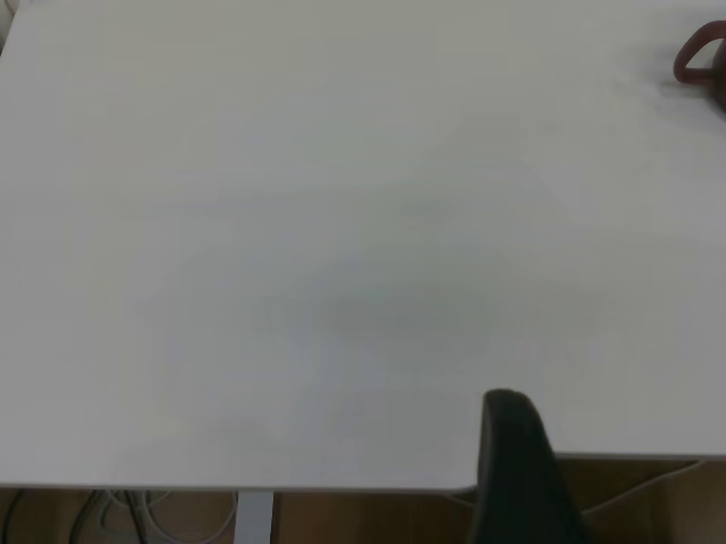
Say which is nearer to the lens: the surface at <119, 256> or the surface at <412, 475>.
Answer: surface at <412, 475>
How far apart are the surface at <600, 394> and the surface at <119, 256> in real space, point to point (centimetres)? No need to be exact. Just the number.
Answer: 37
Calculate the distance from the surface at <565, 399> to the surface at <295, 467>. Report lengths in centimetres. No need to be exact. Just the number.
Answer: 19
